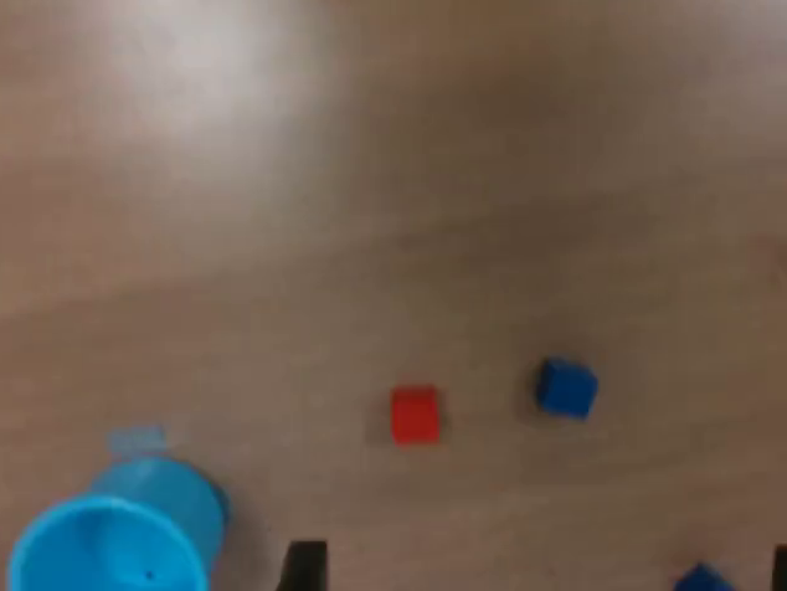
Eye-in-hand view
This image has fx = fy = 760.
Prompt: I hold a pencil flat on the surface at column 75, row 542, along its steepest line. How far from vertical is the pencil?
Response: Around 13 deg

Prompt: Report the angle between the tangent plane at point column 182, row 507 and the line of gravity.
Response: Around 6 deg

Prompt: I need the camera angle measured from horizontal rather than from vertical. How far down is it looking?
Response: Around 80 deg

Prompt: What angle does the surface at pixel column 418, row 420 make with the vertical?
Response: Around 80 deg

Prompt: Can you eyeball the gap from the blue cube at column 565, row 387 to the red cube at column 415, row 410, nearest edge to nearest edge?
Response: Around 0.05 m

